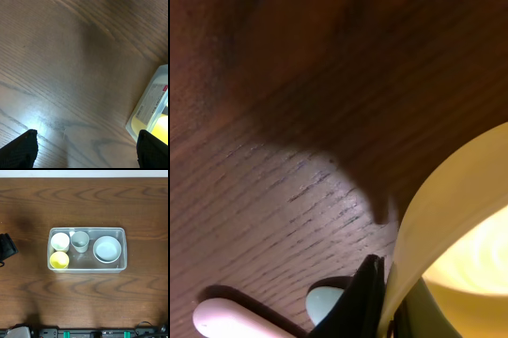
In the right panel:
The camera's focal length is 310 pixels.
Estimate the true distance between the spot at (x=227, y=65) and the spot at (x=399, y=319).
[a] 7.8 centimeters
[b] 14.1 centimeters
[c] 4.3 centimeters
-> a
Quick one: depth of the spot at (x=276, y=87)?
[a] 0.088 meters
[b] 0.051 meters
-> a
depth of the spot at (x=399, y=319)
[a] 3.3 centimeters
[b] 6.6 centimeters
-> b
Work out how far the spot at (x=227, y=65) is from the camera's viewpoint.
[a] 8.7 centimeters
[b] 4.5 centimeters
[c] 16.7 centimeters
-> a
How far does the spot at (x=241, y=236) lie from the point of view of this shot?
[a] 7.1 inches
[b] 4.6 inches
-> b
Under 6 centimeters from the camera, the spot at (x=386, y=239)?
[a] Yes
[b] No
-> b
